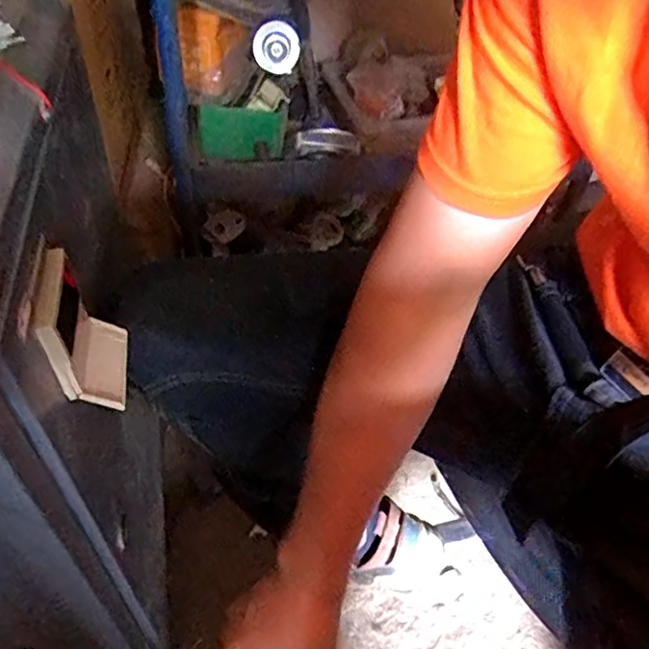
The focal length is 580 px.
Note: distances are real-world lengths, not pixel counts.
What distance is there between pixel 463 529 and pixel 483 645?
0.546 ft

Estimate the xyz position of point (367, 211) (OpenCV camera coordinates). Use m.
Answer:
(0.066, -0.173, 0.883)

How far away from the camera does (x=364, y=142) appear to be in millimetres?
730

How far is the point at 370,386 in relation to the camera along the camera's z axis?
397mm

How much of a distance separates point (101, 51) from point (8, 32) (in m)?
0.22

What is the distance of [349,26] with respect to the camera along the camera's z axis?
2.651 ft

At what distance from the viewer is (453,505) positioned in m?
0.91

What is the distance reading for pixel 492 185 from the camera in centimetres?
31.9

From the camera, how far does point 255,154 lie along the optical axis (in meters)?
0.75

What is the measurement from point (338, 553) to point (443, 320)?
181 mm

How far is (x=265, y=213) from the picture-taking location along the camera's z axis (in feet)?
2.86

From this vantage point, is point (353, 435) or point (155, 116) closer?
point (353, 435)

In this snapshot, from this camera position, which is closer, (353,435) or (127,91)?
(353,435)

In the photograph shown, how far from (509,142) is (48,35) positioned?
37.6 cm

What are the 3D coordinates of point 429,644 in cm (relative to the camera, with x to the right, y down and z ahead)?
(14.5, 44.0, 79.2)

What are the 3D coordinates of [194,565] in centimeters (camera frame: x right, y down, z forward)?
(-19.0, 35.4, 84.6)

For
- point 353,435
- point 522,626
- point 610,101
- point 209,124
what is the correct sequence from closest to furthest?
point 610,101
point 353,435
point 209,124
point 522,626

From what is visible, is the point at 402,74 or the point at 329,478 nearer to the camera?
the point at 329,478

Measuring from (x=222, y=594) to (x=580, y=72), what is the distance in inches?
32.05

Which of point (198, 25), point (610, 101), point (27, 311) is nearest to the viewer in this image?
point (610, 101)

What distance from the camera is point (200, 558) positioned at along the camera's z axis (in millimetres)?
851

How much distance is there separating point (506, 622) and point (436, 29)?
0.87m

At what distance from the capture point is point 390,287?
1.247 feet
